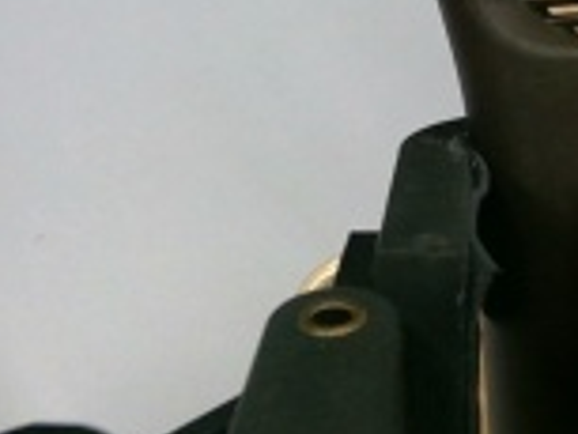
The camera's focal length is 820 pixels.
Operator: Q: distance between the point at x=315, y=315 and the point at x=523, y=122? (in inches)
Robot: 1.4 in
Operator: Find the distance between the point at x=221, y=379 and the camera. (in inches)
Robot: 12.1 in
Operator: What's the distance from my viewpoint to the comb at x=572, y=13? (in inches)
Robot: 3.5 in
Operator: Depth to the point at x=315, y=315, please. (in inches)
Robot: 2.9 in
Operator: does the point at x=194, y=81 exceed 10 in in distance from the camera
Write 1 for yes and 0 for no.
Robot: 1
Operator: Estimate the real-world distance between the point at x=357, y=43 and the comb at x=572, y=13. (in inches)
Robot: 12.5 in
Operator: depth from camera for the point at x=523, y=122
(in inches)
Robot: 3.6 in
